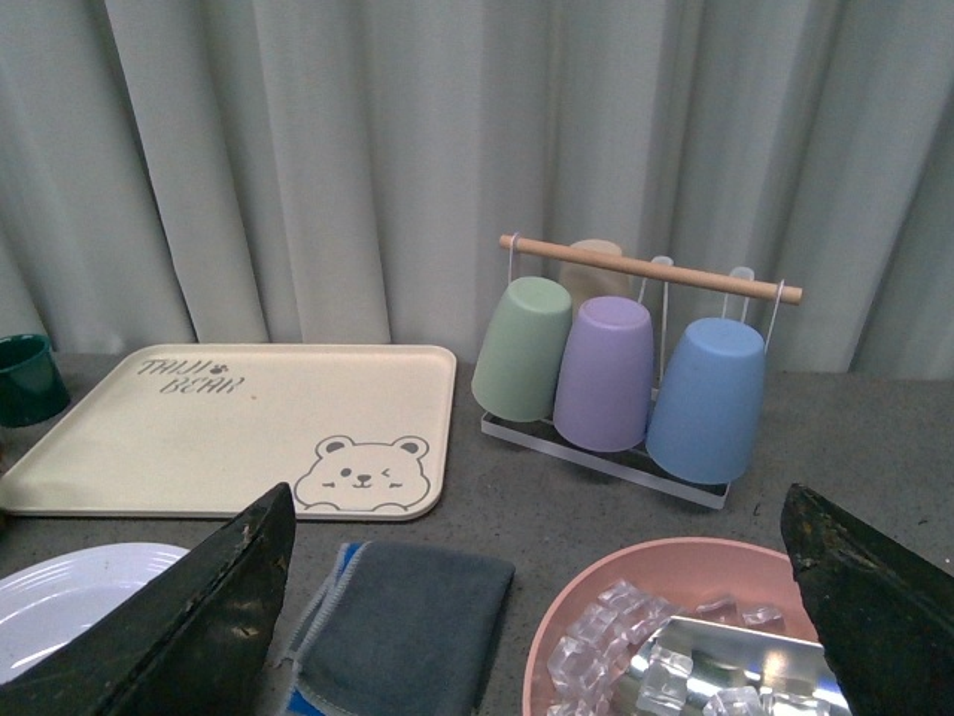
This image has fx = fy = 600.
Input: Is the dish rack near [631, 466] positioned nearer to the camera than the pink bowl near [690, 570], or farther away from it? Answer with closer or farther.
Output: farther
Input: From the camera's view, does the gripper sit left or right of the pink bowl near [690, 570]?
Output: left
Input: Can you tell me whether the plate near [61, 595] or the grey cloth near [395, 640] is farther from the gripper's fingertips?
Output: plate
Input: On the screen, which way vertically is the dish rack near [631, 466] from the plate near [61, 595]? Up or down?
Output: up
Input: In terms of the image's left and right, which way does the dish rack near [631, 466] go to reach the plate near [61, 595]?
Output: left
